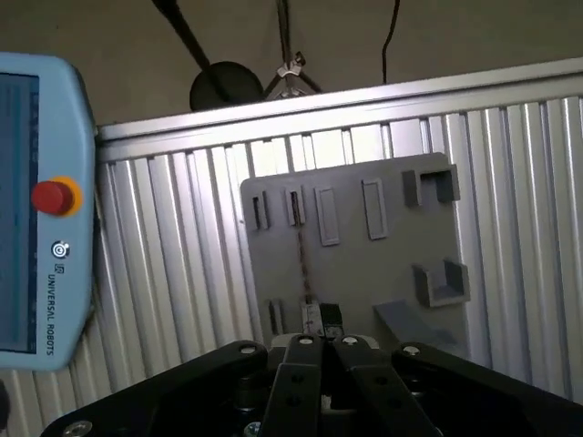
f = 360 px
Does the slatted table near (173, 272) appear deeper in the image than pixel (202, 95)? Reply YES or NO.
NO.
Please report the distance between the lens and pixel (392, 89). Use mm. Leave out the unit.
356
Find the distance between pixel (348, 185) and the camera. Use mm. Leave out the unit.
353
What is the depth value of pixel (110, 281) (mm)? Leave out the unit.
370
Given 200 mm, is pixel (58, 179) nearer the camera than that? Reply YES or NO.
NO.
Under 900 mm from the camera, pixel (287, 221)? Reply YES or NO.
YES.
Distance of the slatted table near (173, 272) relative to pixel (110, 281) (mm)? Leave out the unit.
66
